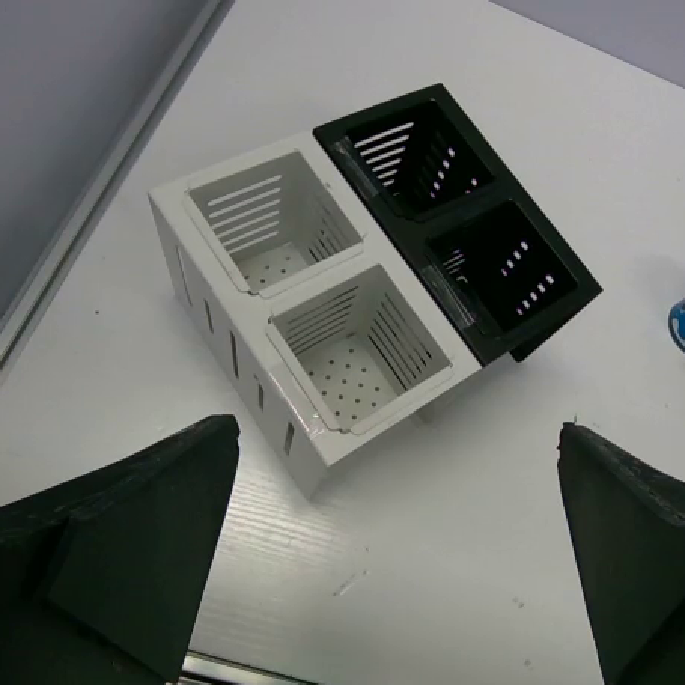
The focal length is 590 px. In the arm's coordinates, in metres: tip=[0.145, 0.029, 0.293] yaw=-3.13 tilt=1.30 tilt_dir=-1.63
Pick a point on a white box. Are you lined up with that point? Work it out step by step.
White box: pixel (333, 342)
Going straight down, the gripper lands at: (297, 548)
Offset right in the picture ~ 0.011 m
Offset up in the picture ~ 0.144 m
Picture right, in the arm's axes = (cos(yaw), sin(yaw)) = (cos(-3.13), sin(-3.13)) = (-1.000, -0.012)
Picture up, in the arm's axes = (-sin(yaw), cos(yaw)) = (0.012, -1.000)
Move = offset right * picture right + offset up * picture up = 0.011 * (-1.000, -0.012) + 0.144 * (0.012, -1.000) = (-0.009, -0.144) m
Goal = tip + move = (0.145, 0.029) + (-0.009, -0.144) = (0.136, -0.115) m
Length of the move = sqrt((-0.009)**2 + (-0.144)**2) = 0.144 m
Lined up (within 0.02 m)? 0.144 >= 0.02, so no
